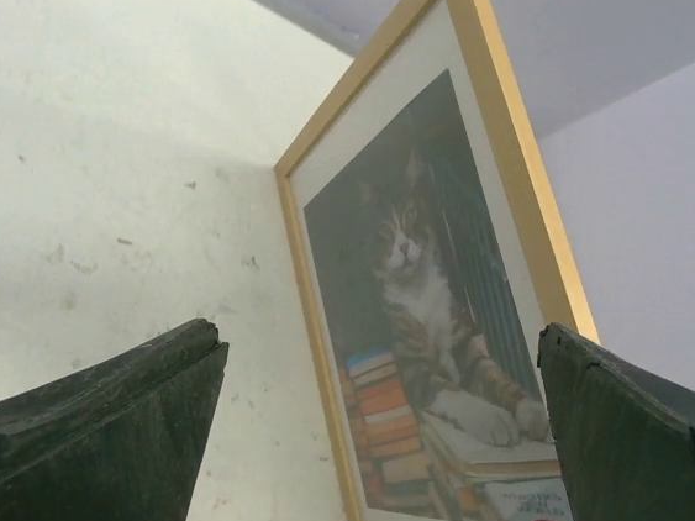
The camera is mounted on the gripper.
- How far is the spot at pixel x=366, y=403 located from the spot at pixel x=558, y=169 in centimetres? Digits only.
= 74.5
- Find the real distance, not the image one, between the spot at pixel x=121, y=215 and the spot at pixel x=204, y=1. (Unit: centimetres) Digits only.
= 29.1
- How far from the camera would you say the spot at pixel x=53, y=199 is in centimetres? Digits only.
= 44.8
